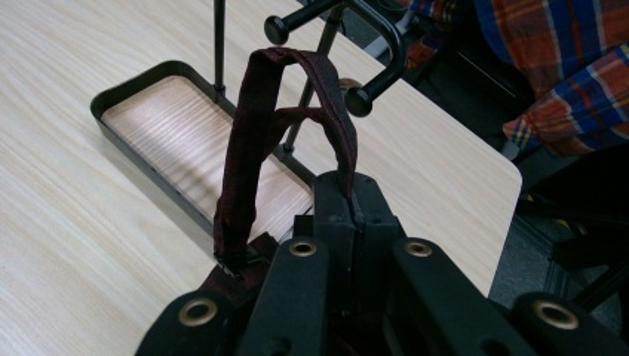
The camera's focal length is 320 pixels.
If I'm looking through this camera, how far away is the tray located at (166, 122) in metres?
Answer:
0.303 meters.
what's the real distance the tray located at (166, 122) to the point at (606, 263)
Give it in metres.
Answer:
1.364 meters.
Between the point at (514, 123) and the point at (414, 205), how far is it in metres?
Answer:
0.670 meters.
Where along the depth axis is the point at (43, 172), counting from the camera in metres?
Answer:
0.260 meters.
